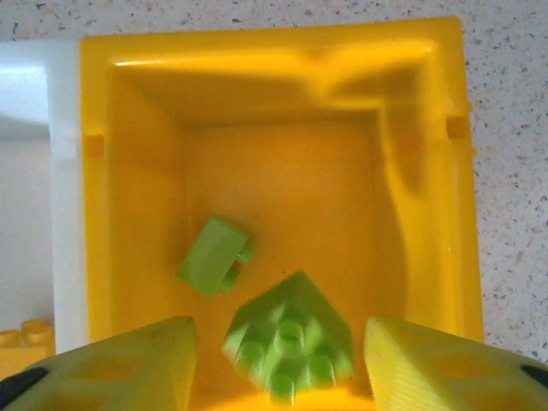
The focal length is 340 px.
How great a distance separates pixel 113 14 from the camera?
0.184 meters

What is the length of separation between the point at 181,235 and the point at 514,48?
0.660ft

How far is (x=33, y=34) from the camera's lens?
0.185 m

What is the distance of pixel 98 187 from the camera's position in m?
0.102

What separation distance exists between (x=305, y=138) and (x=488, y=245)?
0.371 feet

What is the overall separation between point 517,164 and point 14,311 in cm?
28.2

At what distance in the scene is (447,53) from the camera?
0.101 meters

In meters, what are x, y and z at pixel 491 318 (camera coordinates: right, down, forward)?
(0.115, 0.058, 0.176)

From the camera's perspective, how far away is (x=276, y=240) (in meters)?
0.176

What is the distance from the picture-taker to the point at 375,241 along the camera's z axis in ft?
0.574

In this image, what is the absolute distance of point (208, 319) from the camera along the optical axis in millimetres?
175

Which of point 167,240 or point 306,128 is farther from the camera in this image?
point 306,128

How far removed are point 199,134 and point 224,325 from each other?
0.101 m

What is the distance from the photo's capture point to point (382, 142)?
0.155m

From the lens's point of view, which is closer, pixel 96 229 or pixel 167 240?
pixel 96 229

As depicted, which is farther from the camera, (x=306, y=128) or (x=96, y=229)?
(x=306, y=128)

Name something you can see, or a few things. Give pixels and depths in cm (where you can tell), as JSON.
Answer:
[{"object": "yellow bin", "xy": [98, 205], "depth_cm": 10.2}, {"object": "lime-green brick", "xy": [287, 338]}]

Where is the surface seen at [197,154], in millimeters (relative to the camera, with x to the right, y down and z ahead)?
(-41, -29, 176)
